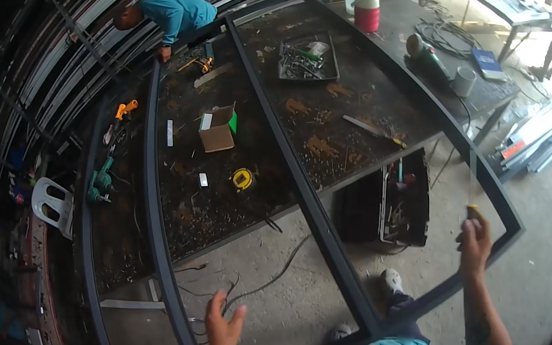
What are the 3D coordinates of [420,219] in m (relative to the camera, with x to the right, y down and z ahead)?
(0.733, 0.238, 1.029)

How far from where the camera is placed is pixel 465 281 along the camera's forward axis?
0.291 metres

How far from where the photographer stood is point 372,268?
1.156 m

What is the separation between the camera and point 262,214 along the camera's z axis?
665 mm

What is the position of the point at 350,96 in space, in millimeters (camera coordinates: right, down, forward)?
(255, -271, 774)

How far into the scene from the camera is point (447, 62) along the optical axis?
29.28 inches

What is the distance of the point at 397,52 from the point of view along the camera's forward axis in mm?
825

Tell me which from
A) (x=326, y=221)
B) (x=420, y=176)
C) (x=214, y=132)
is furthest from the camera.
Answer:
(x=420, y=176)

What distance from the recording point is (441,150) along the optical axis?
4.242 feet

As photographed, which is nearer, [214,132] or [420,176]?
[214,132]

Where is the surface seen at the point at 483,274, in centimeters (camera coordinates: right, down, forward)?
(36.7, 18.6, 27.3)

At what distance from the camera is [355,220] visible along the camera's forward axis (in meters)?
1.230

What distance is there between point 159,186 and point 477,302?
3.238ft

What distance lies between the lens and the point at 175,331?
0.520 meters

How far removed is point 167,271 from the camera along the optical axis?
0.646 m

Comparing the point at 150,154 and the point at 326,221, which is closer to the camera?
the point at 326,221

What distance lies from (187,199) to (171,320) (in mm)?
396

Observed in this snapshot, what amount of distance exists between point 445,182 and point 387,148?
3.020ft

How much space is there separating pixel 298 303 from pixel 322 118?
1.004 m

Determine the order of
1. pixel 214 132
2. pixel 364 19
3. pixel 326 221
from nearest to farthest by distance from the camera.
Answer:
pixel 326 221
pixel 214 132
pixel 364 19

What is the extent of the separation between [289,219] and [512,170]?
61.86 inches

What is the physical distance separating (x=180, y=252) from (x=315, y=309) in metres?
0.860

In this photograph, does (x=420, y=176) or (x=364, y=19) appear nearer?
(x=364, y=19)
